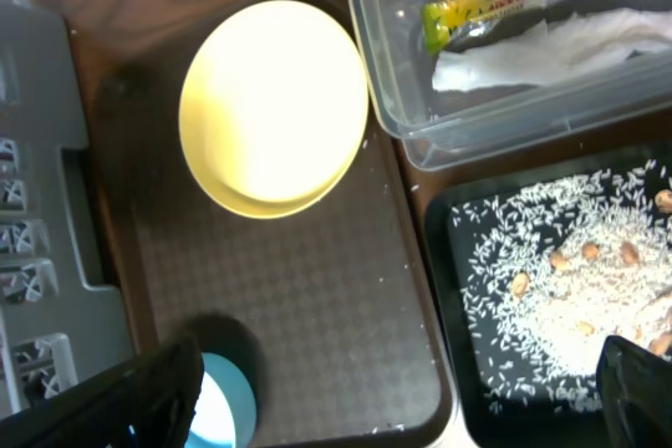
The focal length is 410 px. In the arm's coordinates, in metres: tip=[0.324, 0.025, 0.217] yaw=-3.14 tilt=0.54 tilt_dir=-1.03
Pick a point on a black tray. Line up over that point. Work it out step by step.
Black tray: at (529, 424)
Where the gripper would land: (481, 276)
Gap right in the image: about 0.036 m
Gap up in the image: about -0.108 m
Image right, in the arm's axes = (cos(yaw), sin(yaw)) = (cos(-3.14), sin(-3.14)) = (-1.000, -0.002)
Image up, in the arm's axes = (-sin(yaw), cos(yaw)) = (0.002, -1.000)
Move = gap right * image right + gap up * image up = 0.036 * (-1.000, -0.002) + (-0.108) * (0.002, -1.000) = (-0.036, 0.108) m
Goal = tip + move = (0.324, 0.025) + (-0.036, 0.108) = (0.288, 0.133) m
Distance to move = sqrt((-0.036)^2 + 0.108^2) = 0.114 m
Lined up to begin with (within 0.02 m)? 0.114 >= 0.02, so no
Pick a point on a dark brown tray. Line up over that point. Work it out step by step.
Dark brown tray: at (311, 274)
Where the gripper would land: (481, 276)
Gap right in the image: about -0.144 m
Gap up in the image: about -0.004 m
Image right, in the arm's axes = (cos(yaw), sin(yaw)) = (cos(-3.14), sin(-3.14)) = (-1.000, -0.002)
Image up, in the arm's axes = (-sin(yaw), cos(yaw)) = (0.002, -1.000)
Move = gap right * image right + gap up * image up = -0.144 * (-1.000, -0.002) + (-0.004) * (0.002, -1.000) = (0.144, 0.004) m
Goal = tip + move = (0.324, 0.025) + (0.144, 0.004) = (0.468, 0.029) m
Distance to move = sqrt(0.144^2 + 0.004^2) = 0.144 m
Lined up to begin with (within 0.02 m)? 0.144 >= 0.02, so no
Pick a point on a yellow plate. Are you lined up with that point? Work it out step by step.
Yellow plate: at (275, 87)
Where the gripper would land: (481, 276)
Gap right in the image: about -0.180 m
Gap up in the image: about 0.161 m
Image right, in the arm's axes = (cos(yaw), sin(yaw)) = (cos(-3.14), sin(-3.14)) = (-1.000, -0.002)
Image up, in the arm's axes = (-sin(yaw), cos(yaw)) = (0.002, -1.000)
Move = gap right * image right + gap up * image up = -0.180 * (-1.000, -0.002) + 0.161 * (0.002, -1.000) = (0.180, -0.161) m
Goal = tip + move = (0.324, 0.025) + (0.180, -0.161) = (0.504, -0.136) m
Distance to move = sqrt(0.180^2 + (-0.161)^2) = 0.241 m
Lined up (within 0.02 m)? 0.241 >= 0.02, so no
